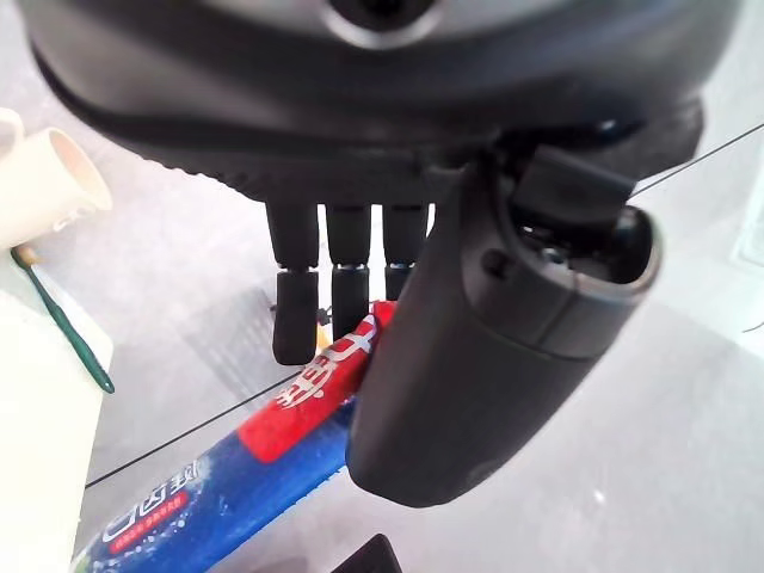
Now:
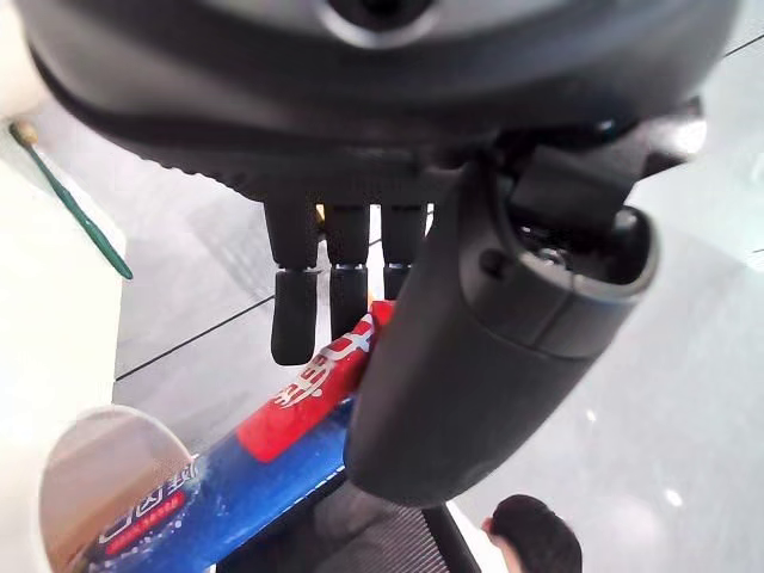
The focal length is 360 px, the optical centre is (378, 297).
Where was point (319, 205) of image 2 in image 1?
on the gripper
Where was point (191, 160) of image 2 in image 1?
on the gripper
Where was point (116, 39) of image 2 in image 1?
on the gripper
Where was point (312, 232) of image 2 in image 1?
on the gripper
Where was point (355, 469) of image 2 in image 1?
on the gripper
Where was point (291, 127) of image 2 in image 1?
on the gripper
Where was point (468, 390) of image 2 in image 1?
on the gripper
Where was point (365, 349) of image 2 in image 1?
on the gripper
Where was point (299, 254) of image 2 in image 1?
on the gripper
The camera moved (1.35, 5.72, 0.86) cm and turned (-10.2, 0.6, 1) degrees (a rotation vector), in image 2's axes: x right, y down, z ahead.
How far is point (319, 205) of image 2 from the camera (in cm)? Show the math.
In image 1: it moves with the camera, so can't triangulate
Depth by eye ≈ 6.1 cm
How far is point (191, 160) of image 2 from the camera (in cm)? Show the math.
In image 1: it moves with the camera, so can't triangulate
Depth by eye ≈ 5.1 cm
